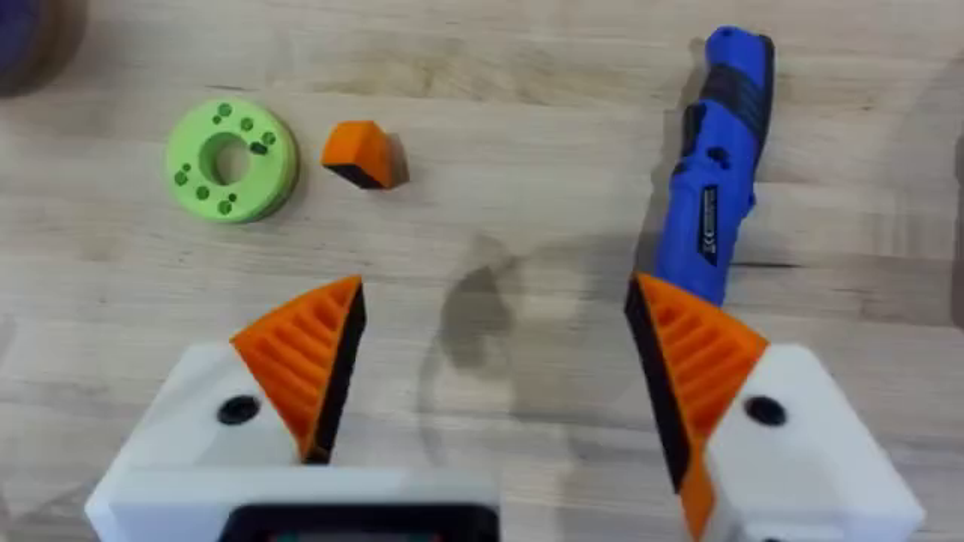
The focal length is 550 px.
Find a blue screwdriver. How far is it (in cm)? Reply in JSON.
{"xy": [722, 167], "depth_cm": 35.3}
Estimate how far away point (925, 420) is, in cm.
37.6
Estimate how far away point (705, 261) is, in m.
0.344
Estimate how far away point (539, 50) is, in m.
0.399
